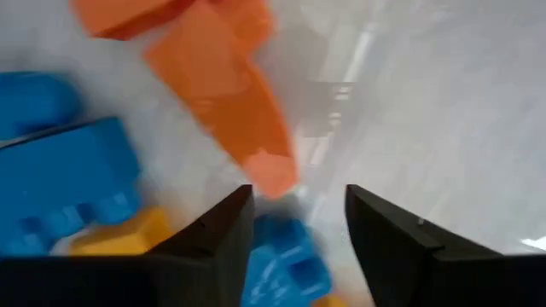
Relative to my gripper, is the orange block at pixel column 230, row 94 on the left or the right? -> left
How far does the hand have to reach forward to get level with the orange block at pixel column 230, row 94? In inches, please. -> around 1.5 in
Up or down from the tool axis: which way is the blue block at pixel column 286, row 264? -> down
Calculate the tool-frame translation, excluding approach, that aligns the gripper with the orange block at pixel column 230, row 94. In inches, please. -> left: 1.2 in, up: 1.4 in
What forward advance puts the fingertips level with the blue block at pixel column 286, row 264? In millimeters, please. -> around 38 mm
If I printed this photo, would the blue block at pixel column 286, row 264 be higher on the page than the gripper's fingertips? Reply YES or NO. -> NO
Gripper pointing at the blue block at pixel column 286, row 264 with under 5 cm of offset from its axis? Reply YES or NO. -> NO
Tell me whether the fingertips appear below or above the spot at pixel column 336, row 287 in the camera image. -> above
